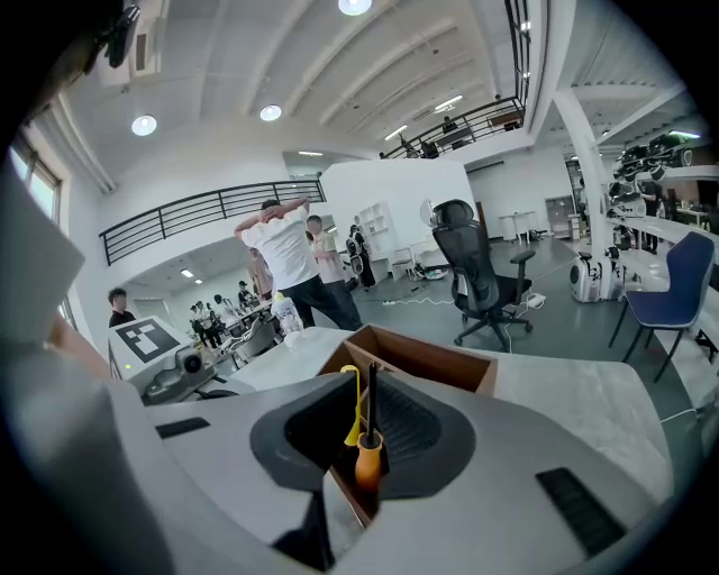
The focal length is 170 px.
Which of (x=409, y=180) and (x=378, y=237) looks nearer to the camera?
(x=409, y=180)

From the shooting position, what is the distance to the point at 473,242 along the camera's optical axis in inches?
35.79

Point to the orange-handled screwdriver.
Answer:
(366,461)

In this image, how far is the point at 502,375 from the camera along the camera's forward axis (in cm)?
26.0

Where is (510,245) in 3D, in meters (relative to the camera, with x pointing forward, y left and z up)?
(3.639, -3.947, 1.157)

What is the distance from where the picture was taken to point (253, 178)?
3627 mm

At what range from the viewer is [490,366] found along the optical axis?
0.12 metres

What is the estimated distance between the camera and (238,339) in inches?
52.06

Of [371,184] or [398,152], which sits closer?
[371,184]

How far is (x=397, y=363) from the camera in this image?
9.76 inches

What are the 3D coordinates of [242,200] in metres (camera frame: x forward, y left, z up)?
(3.463, 3.048, 2.219)

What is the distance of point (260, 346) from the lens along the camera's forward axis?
126.6 centimetres

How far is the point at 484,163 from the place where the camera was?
11.007ft

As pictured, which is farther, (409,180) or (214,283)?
(214,283)

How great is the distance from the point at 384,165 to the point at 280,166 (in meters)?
3.11

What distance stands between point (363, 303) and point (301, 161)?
5274mm

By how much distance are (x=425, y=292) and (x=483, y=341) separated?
5.008 feet

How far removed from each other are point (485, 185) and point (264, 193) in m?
6.20
